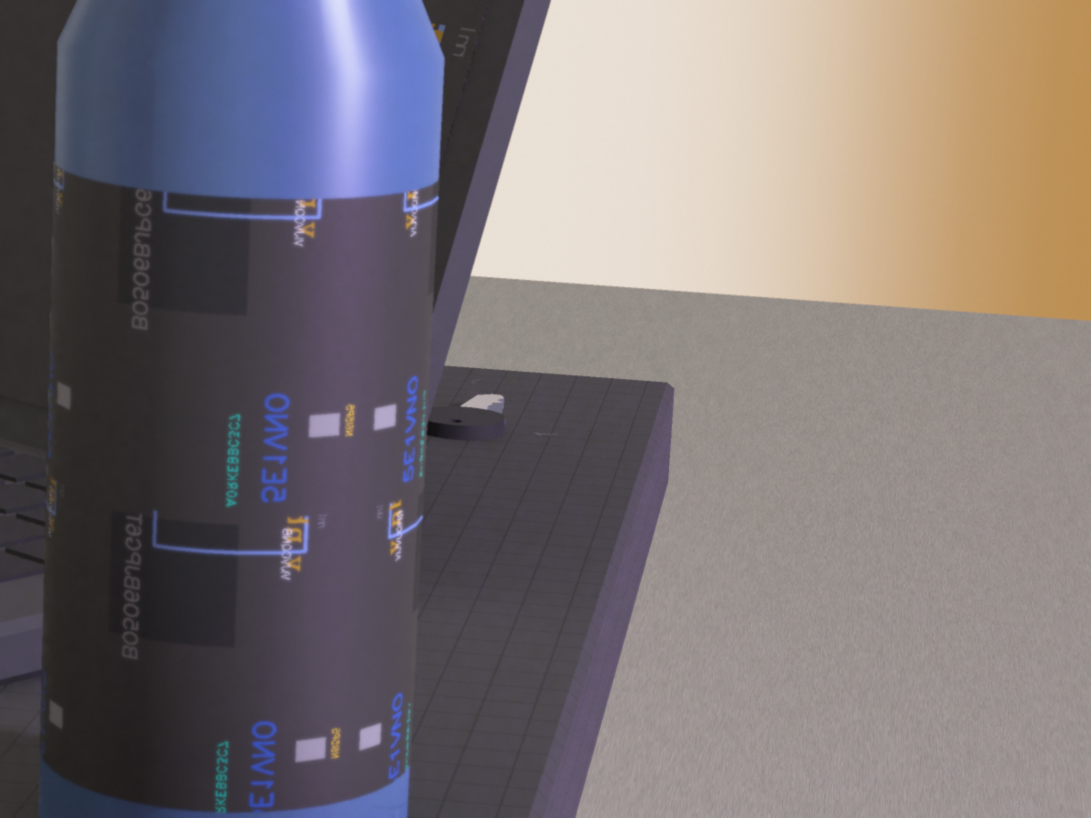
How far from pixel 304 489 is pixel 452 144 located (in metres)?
0.20

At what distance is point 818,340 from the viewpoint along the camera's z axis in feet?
15.10

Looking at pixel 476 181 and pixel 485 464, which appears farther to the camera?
pixel 485 464

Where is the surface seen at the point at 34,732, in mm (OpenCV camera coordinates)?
(-89, 56, 576)

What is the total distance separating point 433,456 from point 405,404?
0.29 metres

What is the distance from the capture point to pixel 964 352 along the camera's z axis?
4577 millimetres

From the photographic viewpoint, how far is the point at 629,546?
2.437 feet

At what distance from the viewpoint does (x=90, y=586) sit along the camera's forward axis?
49.8cm

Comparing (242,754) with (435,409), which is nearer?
(242,754)

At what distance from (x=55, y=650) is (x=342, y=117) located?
0.10m

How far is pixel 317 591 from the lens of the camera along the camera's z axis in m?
0.49

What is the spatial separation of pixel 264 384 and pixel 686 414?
3.61 metres

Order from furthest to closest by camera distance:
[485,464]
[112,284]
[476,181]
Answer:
[485,464] → [476,181] → [112,284]

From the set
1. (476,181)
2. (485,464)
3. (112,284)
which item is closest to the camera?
(112,284)

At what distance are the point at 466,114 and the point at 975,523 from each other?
299.9 centimetres

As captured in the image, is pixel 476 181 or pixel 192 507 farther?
pixel 476 181

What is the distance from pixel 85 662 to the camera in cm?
50.0

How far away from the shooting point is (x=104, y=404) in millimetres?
490

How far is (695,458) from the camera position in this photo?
3.86m

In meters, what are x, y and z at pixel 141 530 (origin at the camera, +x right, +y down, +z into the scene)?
(-0.060, 0.018, 0.490)

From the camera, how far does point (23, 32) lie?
762mm

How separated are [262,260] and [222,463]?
31 millimetres

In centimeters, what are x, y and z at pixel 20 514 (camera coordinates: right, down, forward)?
(-10.6, 2.1, 67.0)
